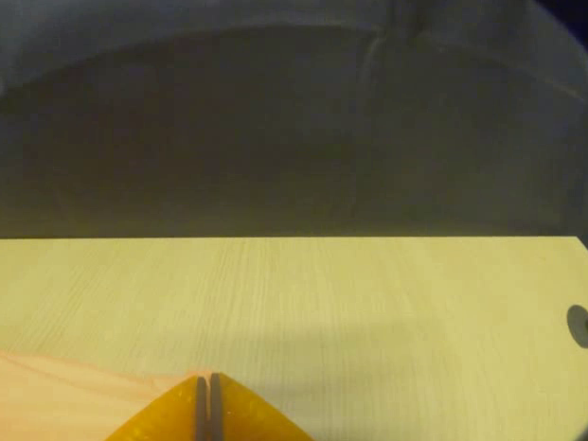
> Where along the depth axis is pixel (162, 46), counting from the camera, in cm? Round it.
18 cm
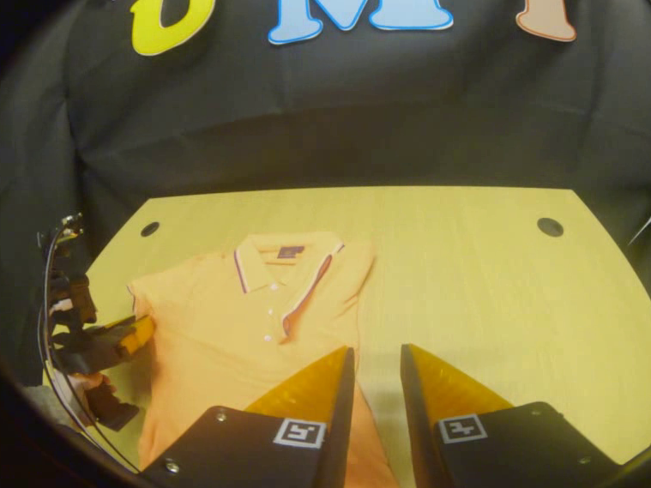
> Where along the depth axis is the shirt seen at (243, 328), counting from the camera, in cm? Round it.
33 cm
